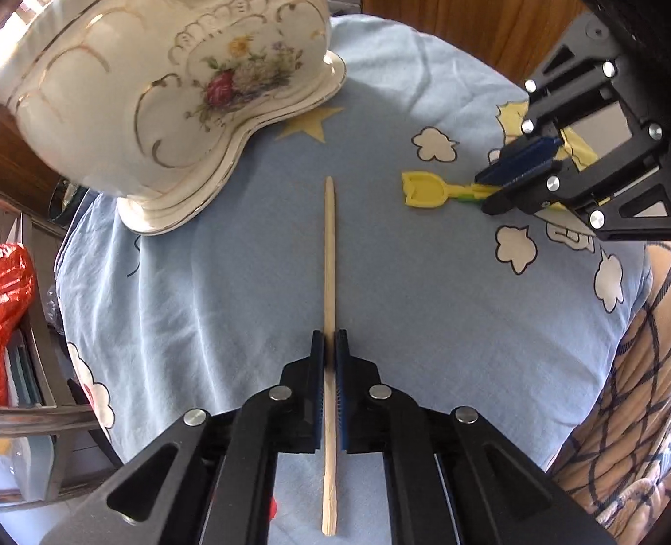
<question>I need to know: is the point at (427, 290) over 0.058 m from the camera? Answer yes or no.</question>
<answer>yes</answer>
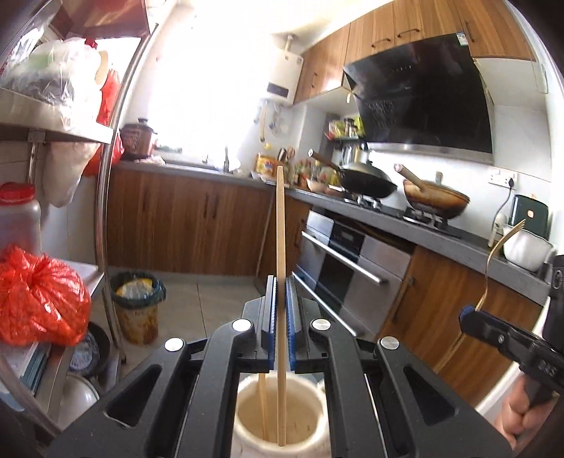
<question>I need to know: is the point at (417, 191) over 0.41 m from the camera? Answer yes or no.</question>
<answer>yes</answer>
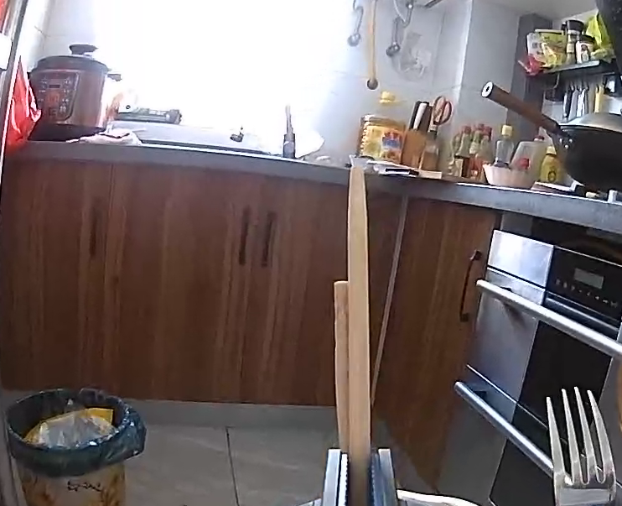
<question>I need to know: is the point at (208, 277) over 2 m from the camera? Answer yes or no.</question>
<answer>no</answer>
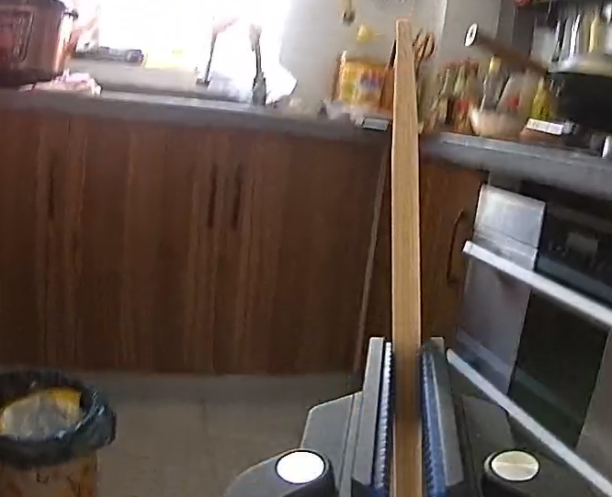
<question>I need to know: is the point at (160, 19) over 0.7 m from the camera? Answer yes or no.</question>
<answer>yes</answer>
